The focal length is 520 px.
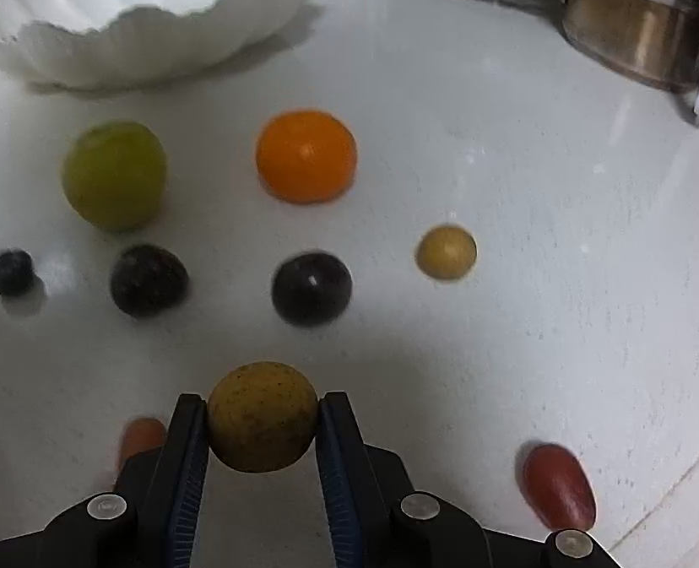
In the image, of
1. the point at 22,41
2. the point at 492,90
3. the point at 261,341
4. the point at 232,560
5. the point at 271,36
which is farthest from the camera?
the point at 271,36

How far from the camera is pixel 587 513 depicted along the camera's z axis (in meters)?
0.136

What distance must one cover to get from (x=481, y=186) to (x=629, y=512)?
169 mm

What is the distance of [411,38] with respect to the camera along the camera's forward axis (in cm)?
38.7

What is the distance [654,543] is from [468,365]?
9.7 cm

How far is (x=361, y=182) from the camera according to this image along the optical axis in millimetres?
251

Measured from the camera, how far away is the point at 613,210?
0.253m

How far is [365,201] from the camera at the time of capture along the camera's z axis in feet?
0.790

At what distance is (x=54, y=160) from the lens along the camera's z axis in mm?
253

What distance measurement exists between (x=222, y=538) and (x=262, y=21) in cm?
29.0

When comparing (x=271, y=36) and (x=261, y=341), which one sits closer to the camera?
(x=261, y=341)

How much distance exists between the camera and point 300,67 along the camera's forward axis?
0.337 m

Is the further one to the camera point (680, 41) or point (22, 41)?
point (680, 41)

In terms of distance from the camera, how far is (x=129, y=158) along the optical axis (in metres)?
0.193

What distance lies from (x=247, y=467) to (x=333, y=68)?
29.7 cm

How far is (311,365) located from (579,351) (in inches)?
4.13

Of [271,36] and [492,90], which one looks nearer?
[492,90]

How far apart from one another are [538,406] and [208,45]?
0.266 meters

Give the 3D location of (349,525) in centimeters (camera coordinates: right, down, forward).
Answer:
(0.1, 4.0, 8.1)

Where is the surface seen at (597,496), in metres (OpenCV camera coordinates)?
(0.086, 0.070, 0.151)

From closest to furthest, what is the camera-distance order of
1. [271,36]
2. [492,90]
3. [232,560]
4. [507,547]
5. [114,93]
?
[507,547] < [232,560] < [114,93] < [492,90] < [271,36]

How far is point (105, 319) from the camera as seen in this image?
18.4 cm

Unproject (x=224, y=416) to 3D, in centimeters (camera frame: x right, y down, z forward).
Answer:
(-2.6, 2.9, 10.8)
